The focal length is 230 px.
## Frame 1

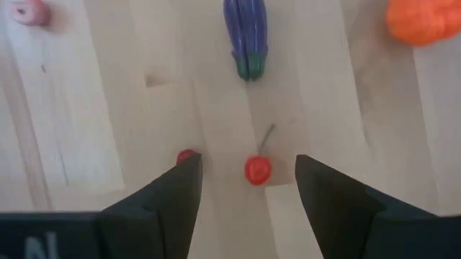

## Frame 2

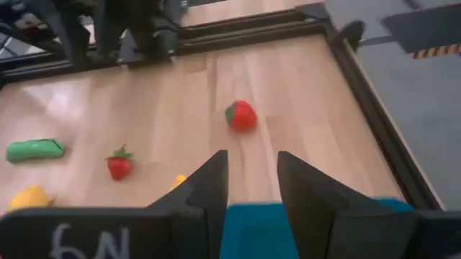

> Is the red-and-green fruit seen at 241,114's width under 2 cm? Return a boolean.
false
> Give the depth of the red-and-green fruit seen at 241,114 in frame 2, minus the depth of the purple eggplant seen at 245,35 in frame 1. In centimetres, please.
16.4 cm
